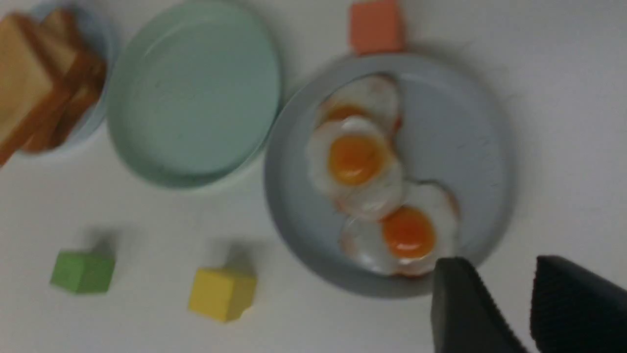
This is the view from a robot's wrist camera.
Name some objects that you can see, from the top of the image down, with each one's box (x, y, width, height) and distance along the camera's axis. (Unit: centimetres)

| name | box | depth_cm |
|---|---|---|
| light green plate | [107, 0, 174, 187] | 41.4 |
| orange cube | [350, 0, 55, 54] | 32.4 |
| light blue plate | [18, 0, 101, 158] | 46.9 |
| bread slice | [41, 8, 65, 140] | 44.4 |
| bread slice | [0, 13, 72, 152] | 40.3 |
| bread slice | [19, 16, 79, 136] | 41.2 |
| gray plate | [265, 54, 249, 243] | 32.2 |
| fried egg | [316, 75, 86, 62] | 34.0 |
| fried egg | [306, 116, 98, 105] | 32.3 |
| fried egg | [340, 183, 119, 94] | 31.2 |
| green cube | [50, 252, 65, 42] | 38.6 |
| yellow cube | [189, 268, 68, 55] | 32.9 |

